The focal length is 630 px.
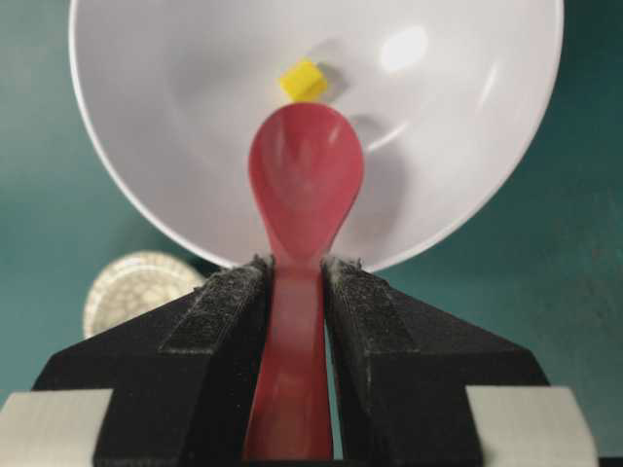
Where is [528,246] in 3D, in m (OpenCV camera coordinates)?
(0.086, 0.002, 0.245)

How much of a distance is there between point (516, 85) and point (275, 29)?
0.09 meters

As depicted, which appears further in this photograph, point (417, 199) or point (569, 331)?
point (569, 331)

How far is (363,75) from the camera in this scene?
237mm

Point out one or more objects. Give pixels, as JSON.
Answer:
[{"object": "spoon", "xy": [303, 185]}]

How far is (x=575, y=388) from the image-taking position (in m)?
0.25

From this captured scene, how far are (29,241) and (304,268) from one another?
0.603 feet

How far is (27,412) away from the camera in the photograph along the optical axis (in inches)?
2.96

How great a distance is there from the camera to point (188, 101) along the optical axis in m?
0.22

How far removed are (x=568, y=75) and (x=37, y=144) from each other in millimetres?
224

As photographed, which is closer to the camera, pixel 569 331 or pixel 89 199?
pixel 569 331

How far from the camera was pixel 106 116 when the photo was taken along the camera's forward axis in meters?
0.20

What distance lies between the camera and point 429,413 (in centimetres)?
7.6

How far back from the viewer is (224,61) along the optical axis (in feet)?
0.76

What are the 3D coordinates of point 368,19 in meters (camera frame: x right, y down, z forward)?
(0.022, -0.082, 0.232)

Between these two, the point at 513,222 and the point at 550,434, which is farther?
the point at 513,222

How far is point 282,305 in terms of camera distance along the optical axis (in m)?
0.16

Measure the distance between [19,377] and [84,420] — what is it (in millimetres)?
263
